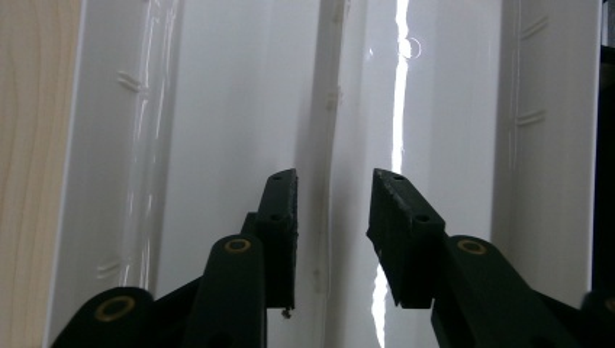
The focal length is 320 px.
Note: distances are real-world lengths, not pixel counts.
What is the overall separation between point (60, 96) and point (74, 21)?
60mm

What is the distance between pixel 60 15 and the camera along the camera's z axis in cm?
24.0

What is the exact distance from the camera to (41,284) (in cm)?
23.0

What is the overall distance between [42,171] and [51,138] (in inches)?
1.02

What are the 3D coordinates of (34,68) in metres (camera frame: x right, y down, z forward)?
(-0.207, -0.080, 0.237)

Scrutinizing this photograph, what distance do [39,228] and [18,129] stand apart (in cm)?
7.6

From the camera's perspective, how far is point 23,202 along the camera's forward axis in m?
0.232

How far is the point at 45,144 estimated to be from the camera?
9.24 inches

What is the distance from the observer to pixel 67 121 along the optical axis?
0.775 feet

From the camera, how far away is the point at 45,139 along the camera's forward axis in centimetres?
23.5

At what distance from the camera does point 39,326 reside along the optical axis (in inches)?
8.99

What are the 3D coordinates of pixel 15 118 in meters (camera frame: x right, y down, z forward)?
(-0.219, -0.042, 0.235)

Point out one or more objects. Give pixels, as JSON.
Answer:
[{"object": "container", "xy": [216, 109]}]

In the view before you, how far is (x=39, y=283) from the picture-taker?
0.230m
